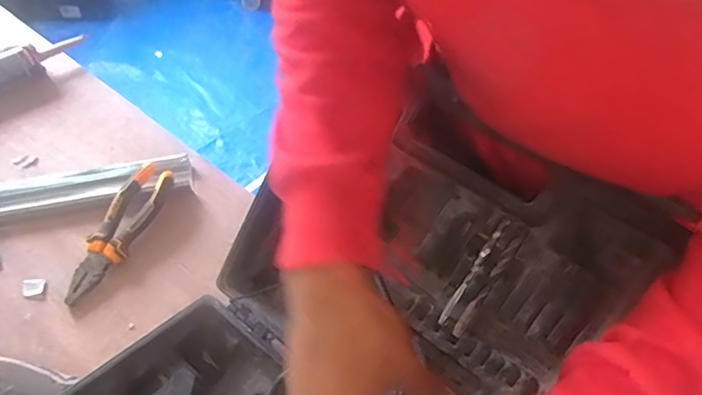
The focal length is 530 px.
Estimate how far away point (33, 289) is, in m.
0.61
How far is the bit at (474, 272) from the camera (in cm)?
48.2
